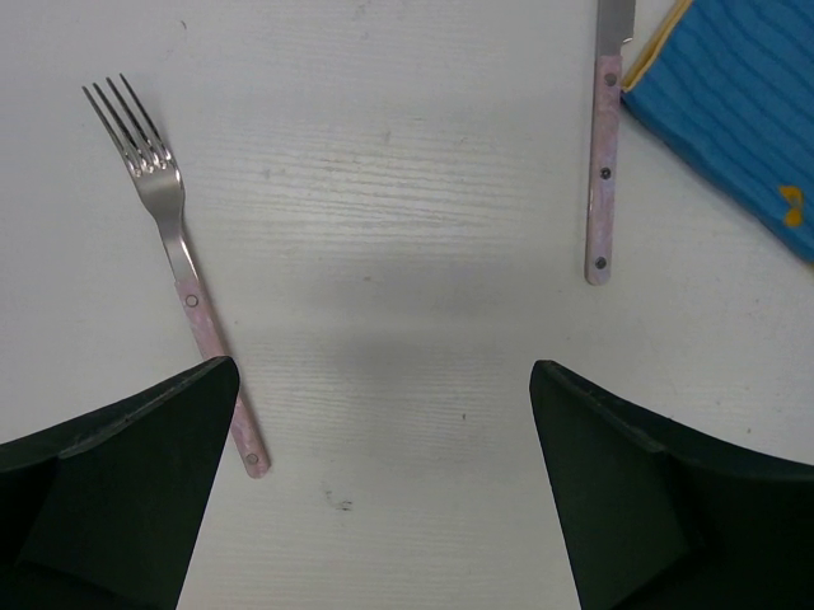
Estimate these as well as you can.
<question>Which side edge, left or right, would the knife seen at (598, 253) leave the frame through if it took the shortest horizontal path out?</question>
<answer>right</answer>
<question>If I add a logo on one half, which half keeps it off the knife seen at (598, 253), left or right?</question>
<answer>left</answer>
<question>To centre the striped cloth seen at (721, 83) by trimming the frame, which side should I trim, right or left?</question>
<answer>left</answer>
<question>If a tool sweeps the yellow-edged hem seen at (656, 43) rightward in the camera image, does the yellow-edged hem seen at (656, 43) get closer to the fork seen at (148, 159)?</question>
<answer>no</answer>
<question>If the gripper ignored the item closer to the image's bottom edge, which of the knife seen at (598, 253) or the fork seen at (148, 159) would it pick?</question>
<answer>the fork</answer>
